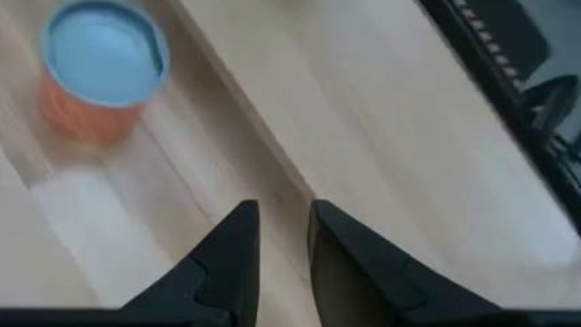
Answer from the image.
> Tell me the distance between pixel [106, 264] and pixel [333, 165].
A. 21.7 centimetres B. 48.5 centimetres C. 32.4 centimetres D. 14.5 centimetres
D.
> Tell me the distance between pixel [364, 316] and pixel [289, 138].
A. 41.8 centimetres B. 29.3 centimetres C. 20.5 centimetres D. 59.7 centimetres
C.
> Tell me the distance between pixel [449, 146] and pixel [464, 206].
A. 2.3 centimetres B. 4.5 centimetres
B.
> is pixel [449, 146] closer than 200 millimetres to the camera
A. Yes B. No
B.
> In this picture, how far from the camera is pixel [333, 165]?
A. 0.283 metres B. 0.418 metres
A.
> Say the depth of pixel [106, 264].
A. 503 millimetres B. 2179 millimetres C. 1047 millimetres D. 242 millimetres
D.
